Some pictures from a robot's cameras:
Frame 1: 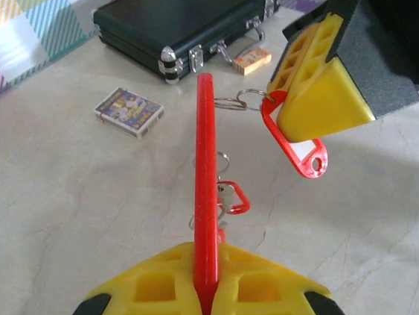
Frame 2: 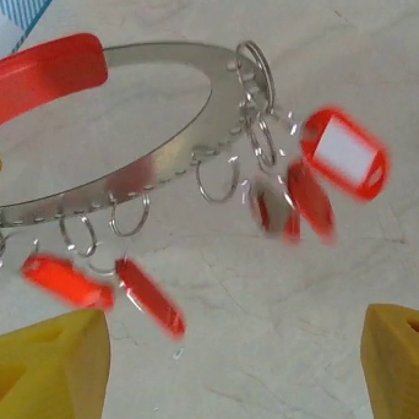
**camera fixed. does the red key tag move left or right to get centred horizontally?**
left

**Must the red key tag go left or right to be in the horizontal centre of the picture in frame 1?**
left

